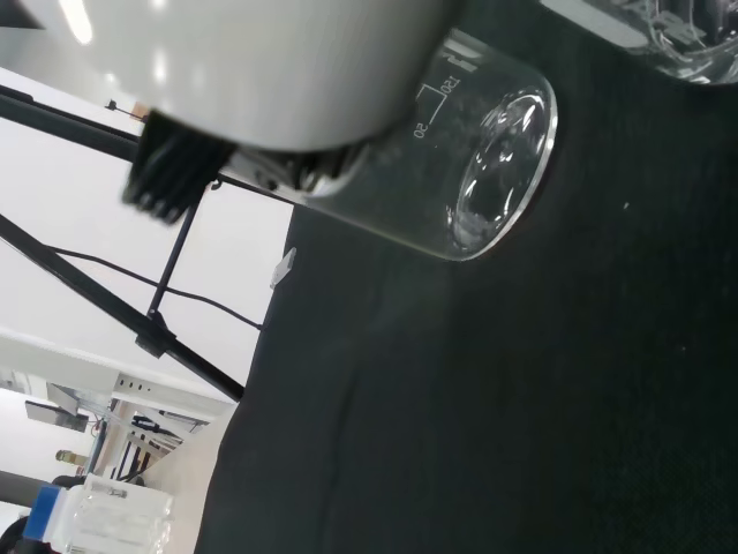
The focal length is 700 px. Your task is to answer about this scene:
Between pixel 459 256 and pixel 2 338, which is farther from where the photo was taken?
pixel 2 338

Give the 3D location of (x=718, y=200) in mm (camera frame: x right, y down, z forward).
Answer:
(62, -14, 126)

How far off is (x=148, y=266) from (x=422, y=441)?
26.54 inches

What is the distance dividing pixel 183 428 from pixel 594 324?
3189 mm

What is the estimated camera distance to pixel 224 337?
83.7 centimetres

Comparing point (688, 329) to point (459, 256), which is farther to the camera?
point (459, 256)

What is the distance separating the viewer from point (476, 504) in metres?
0.165

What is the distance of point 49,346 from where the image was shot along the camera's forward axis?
6.574 ft

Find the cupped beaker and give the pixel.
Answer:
(484, 173)

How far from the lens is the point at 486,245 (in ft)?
0.675

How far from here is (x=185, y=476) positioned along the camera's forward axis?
24.33 inches

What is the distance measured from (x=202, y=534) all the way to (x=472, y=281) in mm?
312

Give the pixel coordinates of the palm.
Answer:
(253, 58)

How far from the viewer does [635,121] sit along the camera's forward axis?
0.159 m

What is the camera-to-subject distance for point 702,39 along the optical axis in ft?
0.430

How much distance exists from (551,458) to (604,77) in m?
0.096

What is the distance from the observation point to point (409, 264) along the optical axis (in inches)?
10.41

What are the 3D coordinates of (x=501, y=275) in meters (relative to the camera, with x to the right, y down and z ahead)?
(0.035, -0.001, 0.193)

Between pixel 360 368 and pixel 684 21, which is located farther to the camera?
pixel 360 368
